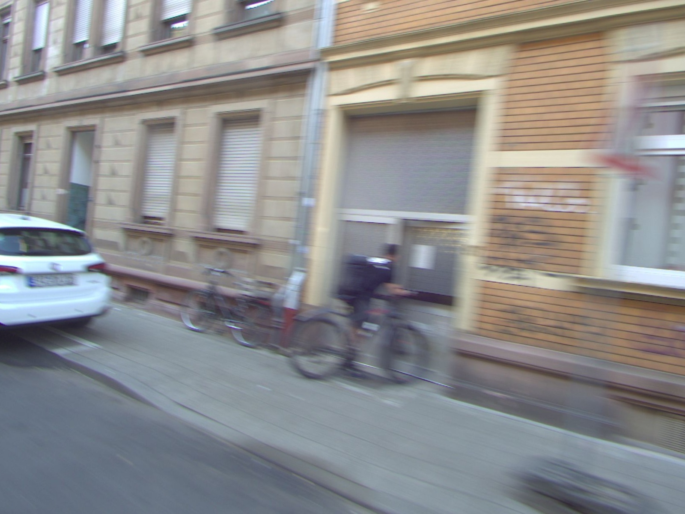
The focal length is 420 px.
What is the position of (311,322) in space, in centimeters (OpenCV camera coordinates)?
(-36, 74, 494)

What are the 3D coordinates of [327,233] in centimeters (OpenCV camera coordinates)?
(-22, -33, 611)

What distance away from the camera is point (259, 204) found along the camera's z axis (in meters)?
6.70

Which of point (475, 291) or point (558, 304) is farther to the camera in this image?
point (475, 291)

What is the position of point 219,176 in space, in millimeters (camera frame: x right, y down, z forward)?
(-2161, -1349, 7452)

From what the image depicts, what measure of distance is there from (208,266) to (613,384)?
593cm

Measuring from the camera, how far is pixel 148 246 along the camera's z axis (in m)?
8.16

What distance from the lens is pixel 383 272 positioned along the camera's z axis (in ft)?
17.2

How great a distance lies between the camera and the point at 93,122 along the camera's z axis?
9.33 metres

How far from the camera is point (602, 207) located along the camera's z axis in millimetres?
4335

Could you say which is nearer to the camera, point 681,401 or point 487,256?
point 681,401

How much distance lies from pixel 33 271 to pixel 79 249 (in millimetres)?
599

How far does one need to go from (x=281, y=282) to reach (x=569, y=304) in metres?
3.86

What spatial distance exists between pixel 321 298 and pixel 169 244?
3.42 metres

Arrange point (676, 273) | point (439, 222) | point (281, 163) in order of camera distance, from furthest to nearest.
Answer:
1. point (281, 163)
2. point (439, 222)
3. point (676, 273)

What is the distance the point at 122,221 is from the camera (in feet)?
28.3

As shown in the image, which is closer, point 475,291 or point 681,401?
point 681,401

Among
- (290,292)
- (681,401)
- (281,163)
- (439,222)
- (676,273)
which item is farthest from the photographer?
(281,163)

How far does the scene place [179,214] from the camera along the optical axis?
7724 mm

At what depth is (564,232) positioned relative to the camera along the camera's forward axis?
451 centimetres

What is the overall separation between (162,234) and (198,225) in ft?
3.13

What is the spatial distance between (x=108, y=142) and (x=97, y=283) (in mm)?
4768

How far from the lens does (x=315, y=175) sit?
20.3ft
